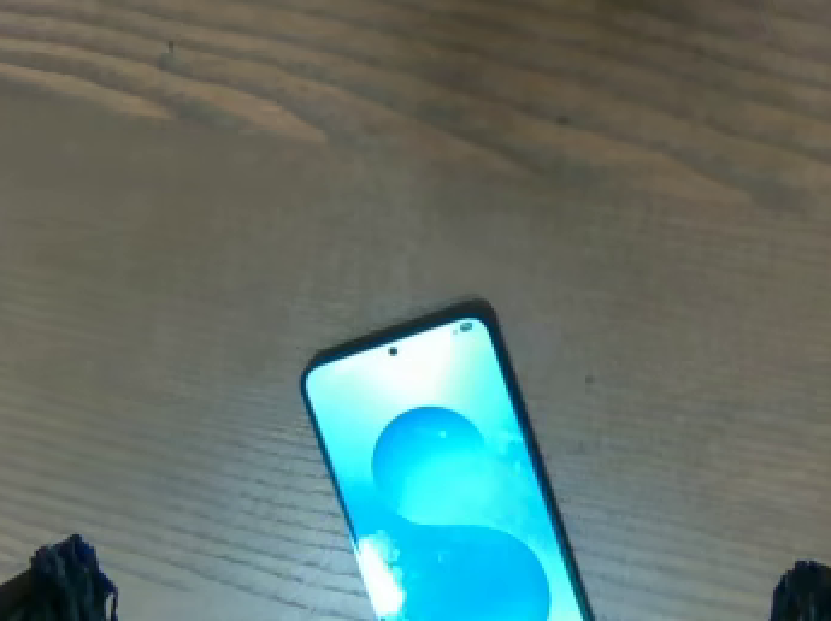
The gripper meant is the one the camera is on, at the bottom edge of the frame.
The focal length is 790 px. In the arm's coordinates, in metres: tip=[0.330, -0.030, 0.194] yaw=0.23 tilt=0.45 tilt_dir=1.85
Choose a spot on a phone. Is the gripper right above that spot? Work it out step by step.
Phone: at (422, 429)
Going straight down, the gripper lands at: (445, 418)
Error right in the picture ~ -0.008 m
Error up in the picture ~ -0.004 m
Picture right, in the arm's axes = (cos(yaw), sin(yaw)) = (cos(0.23), sin(0.23)) = (0.974, 0.228)
Picture up, in the arm's axes = (-sin(yaw), cos(yaw)) = (-0.228, 0.974)
Move = error right * picture right + error up * picture up = -0.008 * (0.974, 0.228) + (-0.004) * (-0.228, 0.974) = (-0.007, -0.006) m
Goal = tip + move = (0.330, -0.030) + (-0.007, -0.006) = (0.323, -0.036) m
Length of the move = sqrt((-0.007)**2 + (-0.006)**2) = 0.009 m
Lined up (within 0.02 m)? 0.009 < 0.02, so yes
